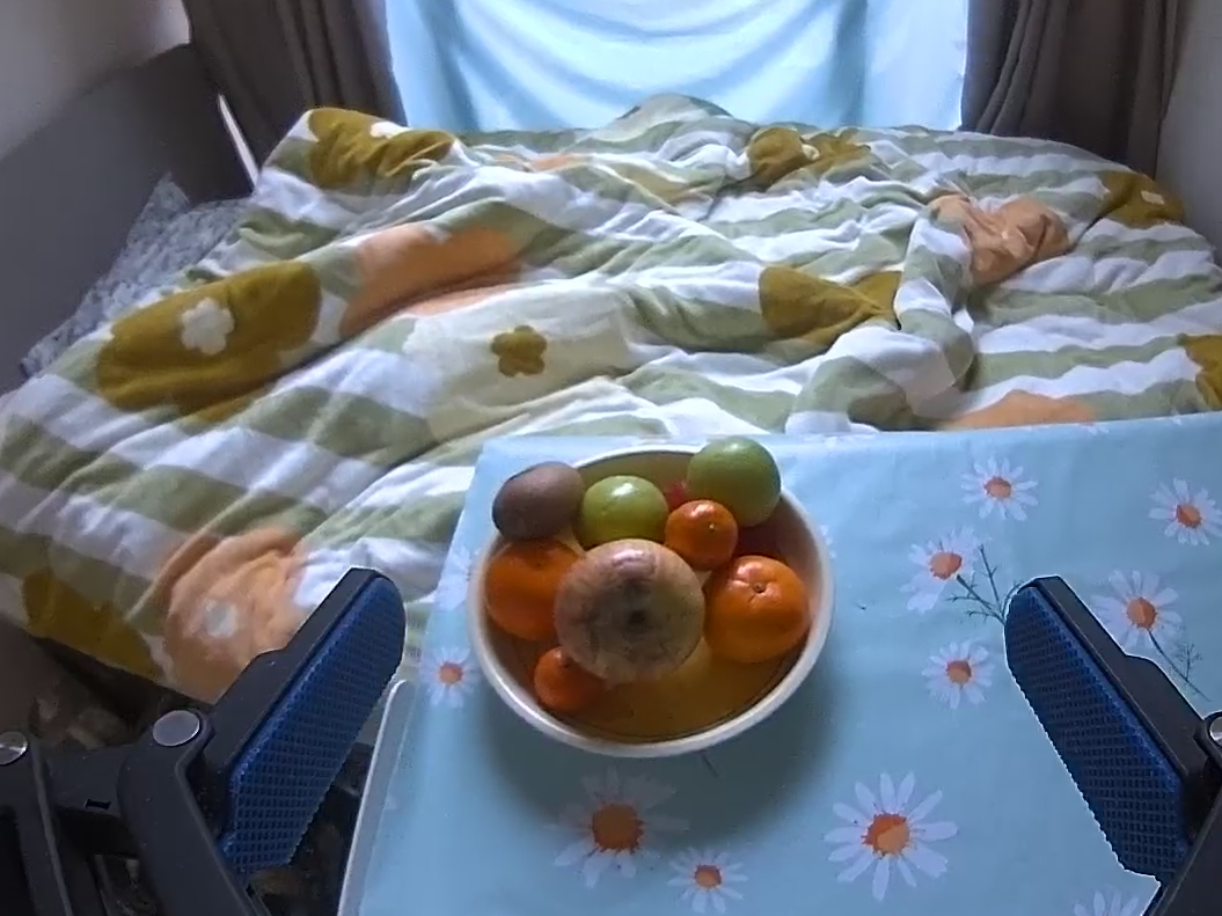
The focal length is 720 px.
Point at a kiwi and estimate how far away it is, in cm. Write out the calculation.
Pixel: (536, 503)
Edges: (492, 517), (584, 487)
Span in the image = √((584 − 492)² + (517 − 487)²) = 97 px
Physical span ≈ 5.4 cm
Distance from the camera = focal length × physical span / span in the image = 720 × 5.4 / 97 = 40.1 cm
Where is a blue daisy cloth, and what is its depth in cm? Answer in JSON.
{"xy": [884, 879], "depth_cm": 26.9}
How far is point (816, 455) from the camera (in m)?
0.484
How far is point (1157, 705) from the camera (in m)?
0.072
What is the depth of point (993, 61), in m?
1.352
